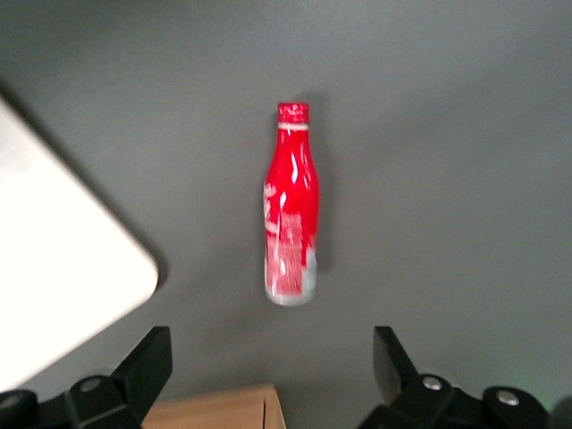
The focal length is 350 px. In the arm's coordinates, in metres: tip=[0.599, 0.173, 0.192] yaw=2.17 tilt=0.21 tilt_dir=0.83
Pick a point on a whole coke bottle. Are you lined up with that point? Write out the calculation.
Whole coke bottle: at (290, 210)
Spot straight below the gripper: (270, 211)
Error right in the picture ≈ 0.018 m
Error up in the picture ≈ 0.003 m
Picture right, in the arm's axes = (cos(yaw), sin(yaw)) = (cos(2.17), sin(2.17)) = (-0.564, 0.826)
Picture up, in the arm's axes = (-sin(yaw), cos(yaw)) = (-0.826, -0.564)
Move = error right × picture right + error up × picture up = 0.018 × (-0.564, 0.826) + 0.003 × (-0.826, -0.564) = (-0.013, 0.013) m
Goal = tip + move = (0.599, 0.173) + (-0.013, 0.013) = (0.586, 0.186) m
Distance to move = √((-0.013)² + 0.013²) = 0.018 m
Lined up (within 0.02 m)? 0.018 < 0.02, so yes
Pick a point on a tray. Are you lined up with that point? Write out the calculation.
Tray: at (54, 267)
Spot straight below the gripper: (270, 211)
Error right in the picture ≈ -0.231 m
Error up in the picture ≈ -0.064 m
Picture right, in the arm's axes = (cos(yaw), sin(yaw)) = (cos(2.17), sin(2.17)) = (-0.564, 0.826)
Picture up, in the arm's axes = (-sin(yaw), cos(yaw)) = (-0.826, -0.564)
Move = error right × picture right + error up × picture up = -0.231 × (-0.564, 0.826) + (-0.064) × (-0.826, -0.564) = (0.183, -0.155) m
Goal = tip + move = (0.599, 0.173) + (0.183, -0.155) = (0.782, 0.018) m
Distance to move = √(0.183² + (-0.155)²) = 0.240 m
Lined up (within 0.02 m)? 0.240 ≥ 0.02, so no
